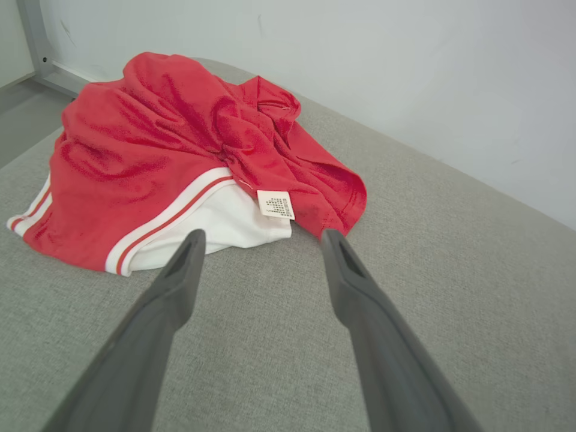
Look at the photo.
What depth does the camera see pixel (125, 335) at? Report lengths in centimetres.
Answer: 6.3
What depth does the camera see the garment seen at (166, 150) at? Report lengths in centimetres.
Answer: 21.0
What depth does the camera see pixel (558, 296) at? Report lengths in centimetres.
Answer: 34.0
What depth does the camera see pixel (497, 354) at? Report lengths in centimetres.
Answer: 26.1
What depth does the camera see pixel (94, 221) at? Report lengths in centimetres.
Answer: 19.5
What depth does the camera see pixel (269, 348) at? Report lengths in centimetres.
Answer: 20.3
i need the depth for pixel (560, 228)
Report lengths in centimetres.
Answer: 47.1
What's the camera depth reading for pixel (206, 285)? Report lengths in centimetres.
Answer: 20.9
